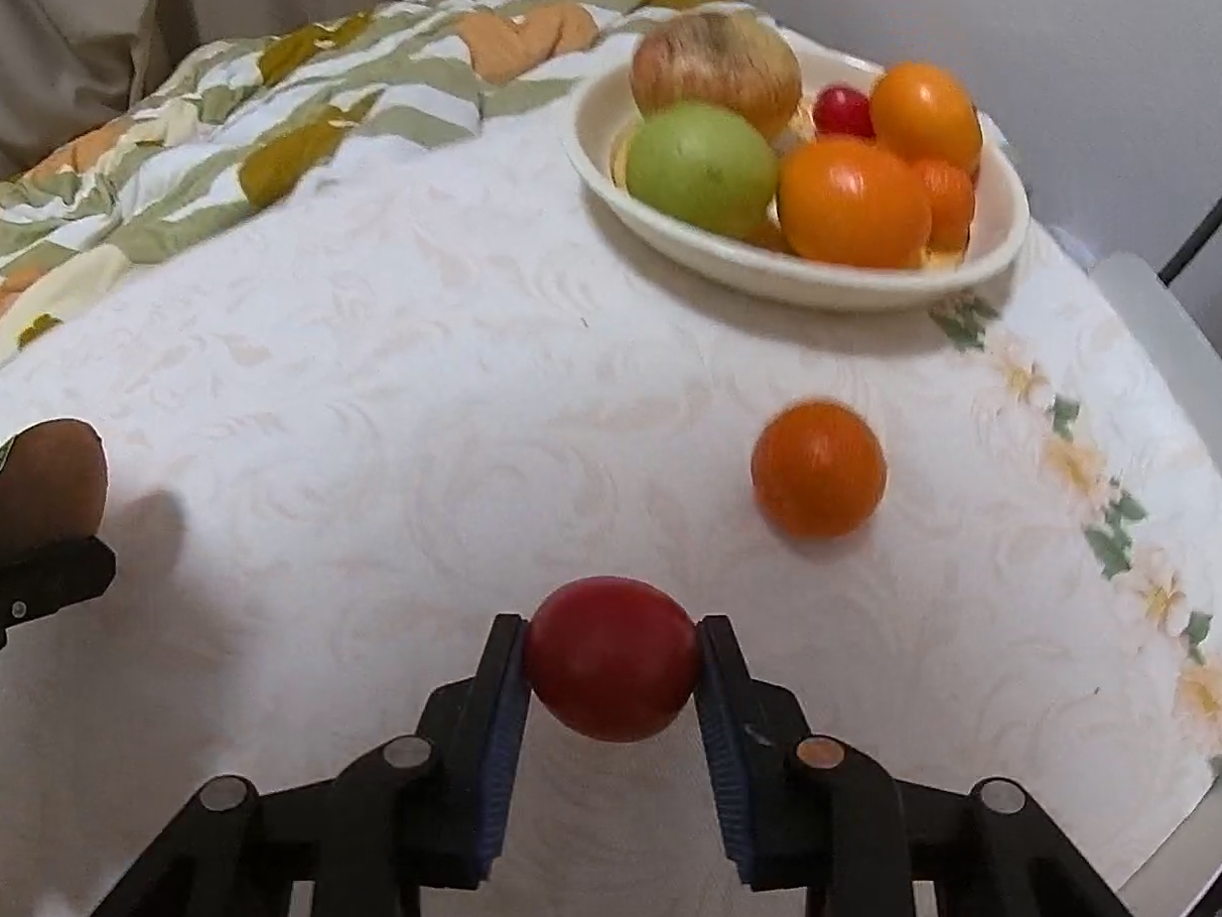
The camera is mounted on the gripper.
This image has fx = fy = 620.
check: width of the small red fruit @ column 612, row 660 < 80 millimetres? Yes.
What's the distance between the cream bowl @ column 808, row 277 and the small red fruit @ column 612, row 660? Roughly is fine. 129 millimetres.
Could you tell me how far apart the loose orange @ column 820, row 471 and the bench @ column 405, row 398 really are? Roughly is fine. 132 millimetres.
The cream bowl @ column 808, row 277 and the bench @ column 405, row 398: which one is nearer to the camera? The cream bowl.
